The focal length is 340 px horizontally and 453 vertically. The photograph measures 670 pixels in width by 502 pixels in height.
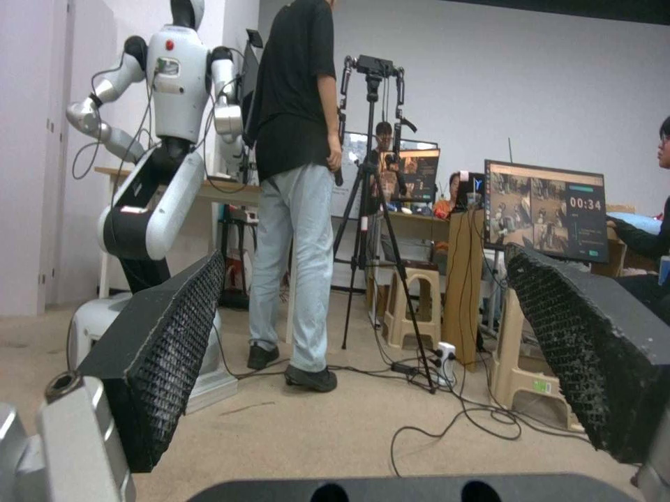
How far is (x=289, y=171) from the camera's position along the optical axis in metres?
1.477

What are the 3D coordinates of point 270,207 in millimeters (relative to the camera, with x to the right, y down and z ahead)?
(-308, -151, 1588)

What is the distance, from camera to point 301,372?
1.383 m

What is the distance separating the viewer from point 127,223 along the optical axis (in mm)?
1207

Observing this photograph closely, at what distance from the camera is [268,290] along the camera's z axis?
5.249ft

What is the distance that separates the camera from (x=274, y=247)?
1.601 metres

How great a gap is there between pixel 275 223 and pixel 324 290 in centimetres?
36.3

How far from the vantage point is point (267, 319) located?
1.601m

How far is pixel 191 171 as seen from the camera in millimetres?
1514

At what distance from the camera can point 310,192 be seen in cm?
144.1

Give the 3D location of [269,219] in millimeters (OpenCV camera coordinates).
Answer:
(-312, -110, 1591)

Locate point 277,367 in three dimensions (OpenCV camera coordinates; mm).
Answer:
(-274, 407, 1573)

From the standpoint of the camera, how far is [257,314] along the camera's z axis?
1.596 m
